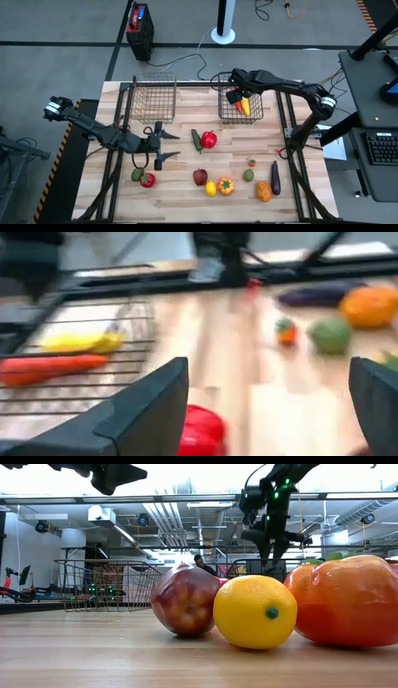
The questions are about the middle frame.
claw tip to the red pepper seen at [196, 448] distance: 214 millimetres
